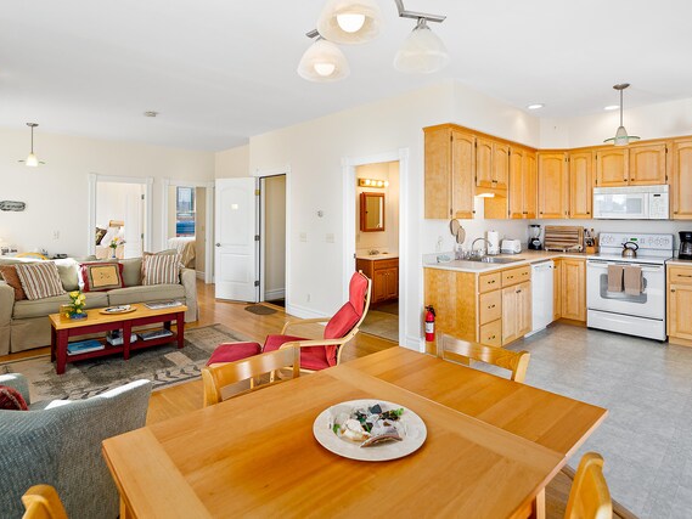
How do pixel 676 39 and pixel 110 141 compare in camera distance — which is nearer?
pixel 676 39

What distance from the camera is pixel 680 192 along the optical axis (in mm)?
4779

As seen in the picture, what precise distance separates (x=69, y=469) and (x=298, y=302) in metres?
4.54

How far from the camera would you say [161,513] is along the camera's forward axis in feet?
2.88

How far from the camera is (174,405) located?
310cm

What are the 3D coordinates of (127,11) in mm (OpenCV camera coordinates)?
(-1459, -1652, 2740)

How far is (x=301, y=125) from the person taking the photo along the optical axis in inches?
230

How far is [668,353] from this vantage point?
431 cm

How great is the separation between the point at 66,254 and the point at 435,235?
233 inches

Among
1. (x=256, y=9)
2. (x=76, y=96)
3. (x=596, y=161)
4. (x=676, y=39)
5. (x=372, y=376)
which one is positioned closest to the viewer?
(x=372, y=376)

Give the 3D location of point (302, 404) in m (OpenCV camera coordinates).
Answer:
(-0.15, 0.49, 1.41)

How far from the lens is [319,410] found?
4.47 feet

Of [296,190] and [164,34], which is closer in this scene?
[164,34]

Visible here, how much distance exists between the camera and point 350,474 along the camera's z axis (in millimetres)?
1029

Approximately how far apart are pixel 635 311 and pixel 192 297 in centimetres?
538

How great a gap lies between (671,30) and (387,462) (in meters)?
3.82

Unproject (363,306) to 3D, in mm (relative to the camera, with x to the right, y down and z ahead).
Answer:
(122, 342, 2992)

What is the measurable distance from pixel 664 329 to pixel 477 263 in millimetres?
2232

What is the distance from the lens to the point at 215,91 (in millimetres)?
4481

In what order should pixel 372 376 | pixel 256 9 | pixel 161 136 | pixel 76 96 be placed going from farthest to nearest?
pixel 161 136 → pixel 76 96 → pixel 256 9 → pixel 372 376

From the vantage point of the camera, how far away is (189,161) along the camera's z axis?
26.3 ft

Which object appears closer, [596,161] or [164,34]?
[164,34]

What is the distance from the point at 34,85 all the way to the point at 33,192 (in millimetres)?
2786
